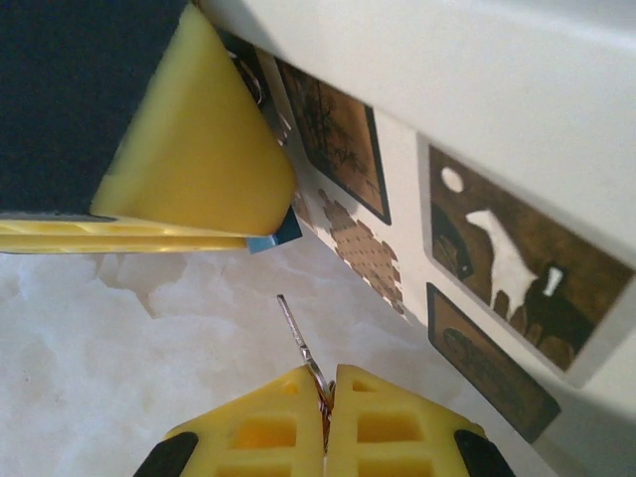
The camera is separated from pixel (x=38, y=458) by 126 millimetres.
In this image, the depth of pixel (x=60, y=359) is roughly 142 millimetres.
Pixel (x=361, y=365) lies at a distance from pixel (x=16, y=281) of about 147 millimetres.
Seen from the camera, pixel (x=16, y=281) lies further off than pixel (x=230, y=176) by about 94 millimetres.
The distance separating pixel (x=60, y=359) and pixel (x=230, y=176) is roughly 122 millimetres.
The camera sees pixel (x=361, y=365) at a depth of 128 millimetres.
Pixel (x=79, y=267) sits 162 millimetres from the camera.
The distance of pixel (x=294, y=251) from pixel (x=79, y=267) is about 91 millimetres.
